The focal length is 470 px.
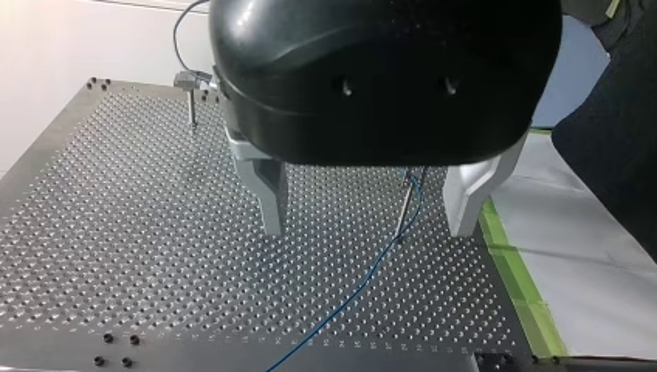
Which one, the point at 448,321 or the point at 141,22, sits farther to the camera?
the point at 141,22

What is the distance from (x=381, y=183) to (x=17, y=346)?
0.60 metres

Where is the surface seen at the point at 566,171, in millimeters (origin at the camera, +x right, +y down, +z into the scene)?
(512, -65, 1041)

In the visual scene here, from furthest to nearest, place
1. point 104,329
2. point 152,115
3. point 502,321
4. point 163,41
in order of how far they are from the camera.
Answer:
point 163,41, point 152,115, point 502,321, point 104,329

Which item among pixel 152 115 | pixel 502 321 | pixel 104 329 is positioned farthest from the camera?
pixel 152 115

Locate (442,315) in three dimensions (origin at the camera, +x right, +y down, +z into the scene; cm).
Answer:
(15.0, 15.8, 65.0)

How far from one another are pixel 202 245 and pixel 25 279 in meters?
0.22

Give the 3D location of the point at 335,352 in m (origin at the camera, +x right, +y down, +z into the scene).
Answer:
(0.002, 0.187, 0.580)

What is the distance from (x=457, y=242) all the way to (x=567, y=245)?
208 mm

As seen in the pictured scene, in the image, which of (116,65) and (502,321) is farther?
(116,65)

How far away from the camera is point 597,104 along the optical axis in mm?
1065

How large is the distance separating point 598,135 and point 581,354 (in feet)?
1.96

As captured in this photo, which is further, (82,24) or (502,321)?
(82,24)

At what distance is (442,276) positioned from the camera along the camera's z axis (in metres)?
0.71

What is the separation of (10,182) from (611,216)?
1.06 metres

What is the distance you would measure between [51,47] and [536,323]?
1.52 meters

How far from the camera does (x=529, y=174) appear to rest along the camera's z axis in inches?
39.38

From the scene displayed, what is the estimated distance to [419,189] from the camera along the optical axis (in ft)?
2.86

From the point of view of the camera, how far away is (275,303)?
0.63 meters

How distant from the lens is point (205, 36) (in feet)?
4.77

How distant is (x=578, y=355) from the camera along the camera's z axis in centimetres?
63.2

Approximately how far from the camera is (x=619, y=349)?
2.133 ft

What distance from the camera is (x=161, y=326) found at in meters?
0.58
